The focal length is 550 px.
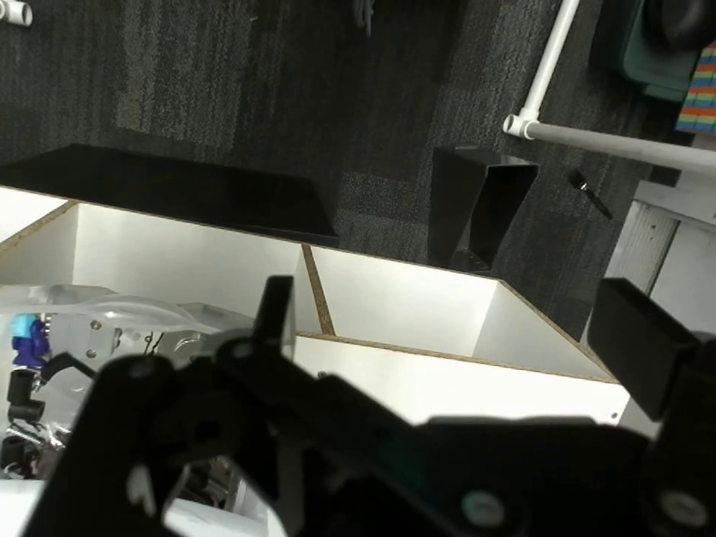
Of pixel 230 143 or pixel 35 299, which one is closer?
pixel 35 299

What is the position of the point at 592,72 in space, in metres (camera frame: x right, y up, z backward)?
(0.512, 0.428, -1.214)

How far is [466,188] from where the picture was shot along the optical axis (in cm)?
102.6

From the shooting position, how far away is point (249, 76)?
1114mm

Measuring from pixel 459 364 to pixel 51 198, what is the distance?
540 mm

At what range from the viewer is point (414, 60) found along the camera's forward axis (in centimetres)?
115.1

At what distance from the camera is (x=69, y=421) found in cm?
31.2

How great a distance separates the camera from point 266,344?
0.390 feet

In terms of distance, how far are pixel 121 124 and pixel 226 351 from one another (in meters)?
1.136

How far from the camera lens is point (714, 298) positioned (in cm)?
118.7

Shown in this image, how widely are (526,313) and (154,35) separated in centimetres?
88.7

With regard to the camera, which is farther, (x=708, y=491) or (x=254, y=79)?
(x=254, y=79)

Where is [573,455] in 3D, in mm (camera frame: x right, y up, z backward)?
(34, -30, -88)

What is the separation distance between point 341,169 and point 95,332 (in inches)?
36.55

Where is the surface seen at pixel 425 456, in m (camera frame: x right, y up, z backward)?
(0.009, -0.026, -0.076)

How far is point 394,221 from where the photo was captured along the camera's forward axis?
122.2cm

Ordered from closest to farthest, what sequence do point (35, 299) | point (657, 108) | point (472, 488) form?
point (472, 488) < point (35, 299) < point (657, 108)

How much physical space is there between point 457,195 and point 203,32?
595 mm

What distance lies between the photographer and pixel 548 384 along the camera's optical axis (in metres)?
0.508

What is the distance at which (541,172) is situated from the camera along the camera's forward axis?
1271 millimetres

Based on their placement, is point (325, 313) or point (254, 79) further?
point (254, 79)

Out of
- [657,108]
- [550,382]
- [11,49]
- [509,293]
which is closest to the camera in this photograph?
[550,382]

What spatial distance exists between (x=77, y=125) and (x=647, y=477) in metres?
1.229
